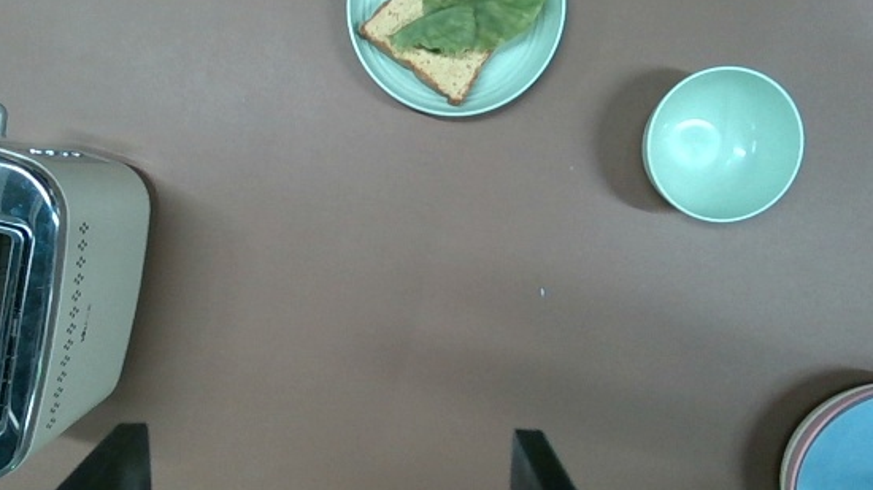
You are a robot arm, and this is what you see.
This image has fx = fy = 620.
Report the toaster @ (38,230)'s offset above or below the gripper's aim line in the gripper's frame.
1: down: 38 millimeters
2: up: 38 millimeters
2
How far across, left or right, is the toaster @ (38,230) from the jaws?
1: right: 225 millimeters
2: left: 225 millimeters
2
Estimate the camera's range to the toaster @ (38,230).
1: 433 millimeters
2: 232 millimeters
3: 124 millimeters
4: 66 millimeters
1
